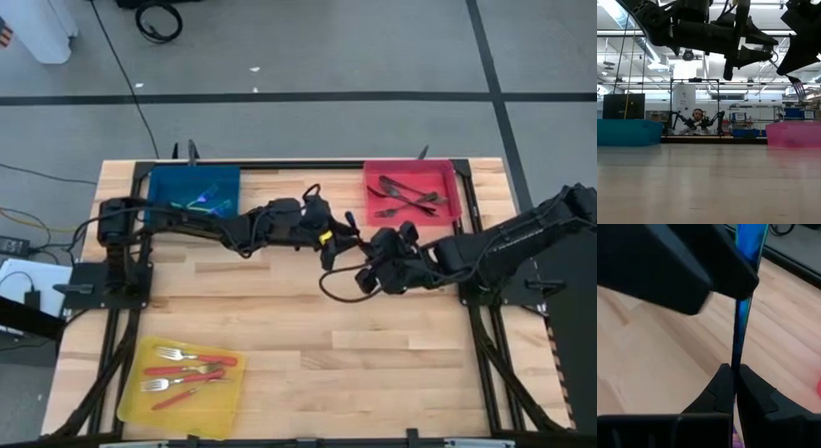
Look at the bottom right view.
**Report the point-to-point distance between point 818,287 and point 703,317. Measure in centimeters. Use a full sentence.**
The Euclidean distance from point 818,287 to point 703,317 measures 23.4 cm.

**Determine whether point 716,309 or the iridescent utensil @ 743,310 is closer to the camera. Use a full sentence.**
Depth-wise, of point 716,309 and the iridescent utensil @ 743,310, the nearer is the iridescent utensil @ 743,310.

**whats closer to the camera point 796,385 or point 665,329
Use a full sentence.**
Of point 796,385 and point 665,329, the lower depth value goes to point 796,385.

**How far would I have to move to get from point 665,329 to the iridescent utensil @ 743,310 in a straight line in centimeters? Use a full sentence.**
The 3D distance between point 665,329 and the iridescent utensil @ 743,310 comes to 25.2 cm.

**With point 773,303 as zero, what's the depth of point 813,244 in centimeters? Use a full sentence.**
Subtracting the depth of point 773,303 from that of point 813,244 gives 155.8 cm.

